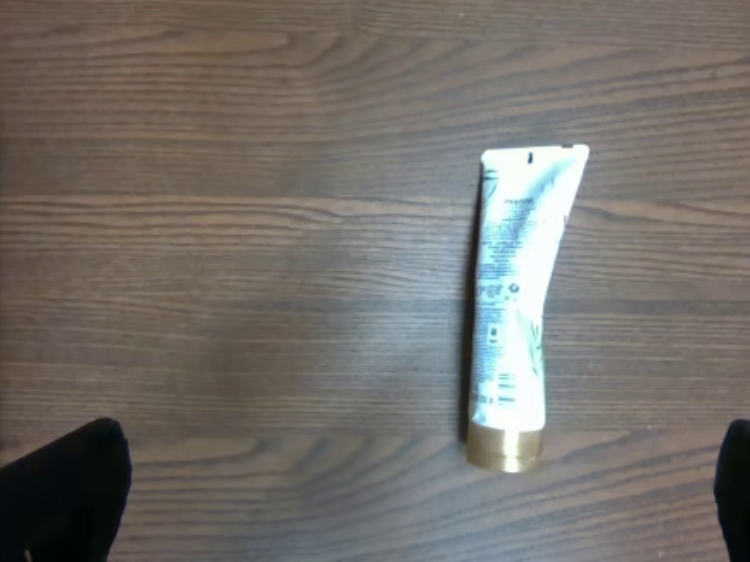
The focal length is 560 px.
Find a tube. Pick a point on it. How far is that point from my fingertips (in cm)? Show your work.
Where the fingertips would meet: at (406, 451), depth ≈ 9.5 cm
Tube: at (531, 174), depth ≈ 37.3 cm
Ahead = object depth - fingertip depth = 37.3 - 9.5 = 27.8 cm
Right of the fingertips ≈ 8.0 cm
Down from the fingertips ≈ -8.6 cm
Distance = √(ahead² + right² + down²) = √(27.8² + 8.0² + (-8.6)²) = 30.2 cm
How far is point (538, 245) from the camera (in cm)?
35.2
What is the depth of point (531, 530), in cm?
37.7
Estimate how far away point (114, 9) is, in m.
0.40
